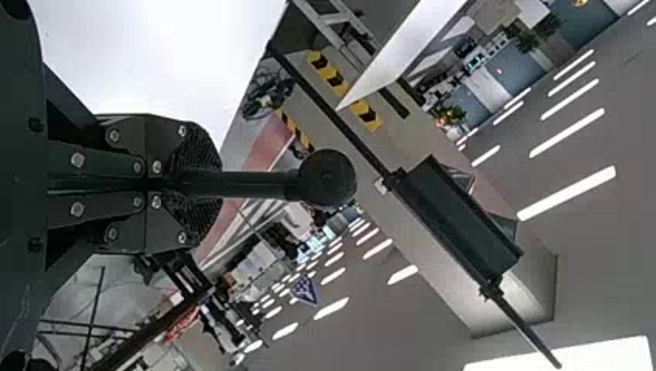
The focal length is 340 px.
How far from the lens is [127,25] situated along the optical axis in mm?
360

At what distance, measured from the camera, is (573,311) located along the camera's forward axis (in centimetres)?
233.7

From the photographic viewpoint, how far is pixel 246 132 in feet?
10.339

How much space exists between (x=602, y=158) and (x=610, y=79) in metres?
3.756

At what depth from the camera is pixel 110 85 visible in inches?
16.18

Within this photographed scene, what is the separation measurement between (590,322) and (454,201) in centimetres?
138.1

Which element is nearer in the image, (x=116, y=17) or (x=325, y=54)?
(x=116, y=17)

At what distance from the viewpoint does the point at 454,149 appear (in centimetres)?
297.1

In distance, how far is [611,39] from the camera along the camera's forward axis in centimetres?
964.9

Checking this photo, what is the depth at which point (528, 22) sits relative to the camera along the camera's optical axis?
9001 millimetres

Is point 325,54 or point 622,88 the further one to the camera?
point 622,88

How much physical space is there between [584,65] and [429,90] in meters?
4.119

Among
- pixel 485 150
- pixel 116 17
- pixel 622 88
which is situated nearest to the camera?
pixel 116 17

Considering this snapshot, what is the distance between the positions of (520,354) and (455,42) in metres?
6.957

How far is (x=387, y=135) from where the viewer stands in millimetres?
2664

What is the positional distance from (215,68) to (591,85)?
346.99 inches

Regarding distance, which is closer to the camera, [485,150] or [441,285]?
[441,285]

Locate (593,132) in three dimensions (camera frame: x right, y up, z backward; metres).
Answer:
(3.868, 0.758, -4.847)

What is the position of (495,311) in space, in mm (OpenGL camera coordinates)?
(1348, -1028, -2679)

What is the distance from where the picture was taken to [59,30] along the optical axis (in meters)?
0.312

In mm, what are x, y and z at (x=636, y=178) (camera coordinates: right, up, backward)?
(2899, 51, -3125)

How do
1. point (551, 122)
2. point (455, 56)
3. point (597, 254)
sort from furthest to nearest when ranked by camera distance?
point (455, 56) > point (551, 122) > point (597, 254)

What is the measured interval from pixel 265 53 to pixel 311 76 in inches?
23.73
